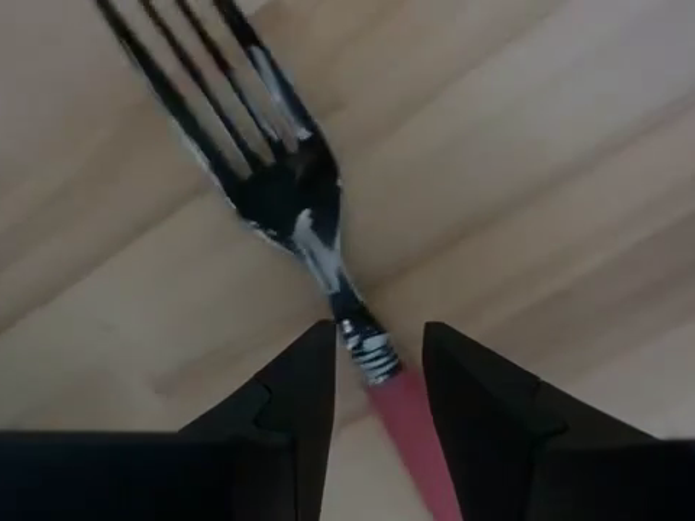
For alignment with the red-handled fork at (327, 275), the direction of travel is left.
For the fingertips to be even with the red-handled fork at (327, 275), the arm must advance 0.6 cm.
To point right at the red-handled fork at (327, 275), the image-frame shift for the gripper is up.
